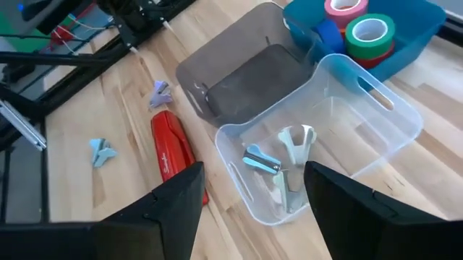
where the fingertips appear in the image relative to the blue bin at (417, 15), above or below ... Below
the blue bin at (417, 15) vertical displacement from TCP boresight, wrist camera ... Up by 9.0 centimetres
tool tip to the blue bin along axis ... 24.1 centimetres
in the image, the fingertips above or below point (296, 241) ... Above
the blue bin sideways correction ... Right by 22.7 centimetres
